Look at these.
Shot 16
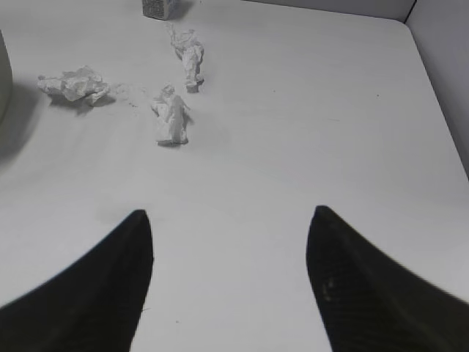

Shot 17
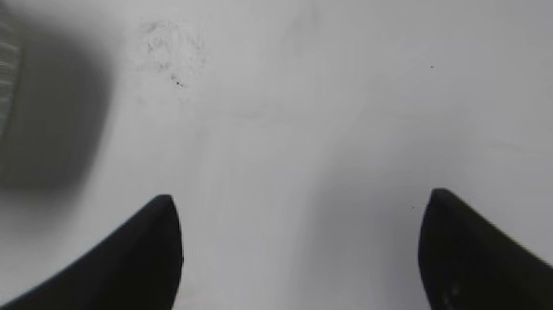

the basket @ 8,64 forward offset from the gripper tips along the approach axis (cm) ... 23.6
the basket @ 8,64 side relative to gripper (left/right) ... left
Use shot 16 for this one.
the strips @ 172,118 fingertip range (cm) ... 29.9
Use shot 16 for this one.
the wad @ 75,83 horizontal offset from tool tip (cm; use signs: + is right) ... -17.7
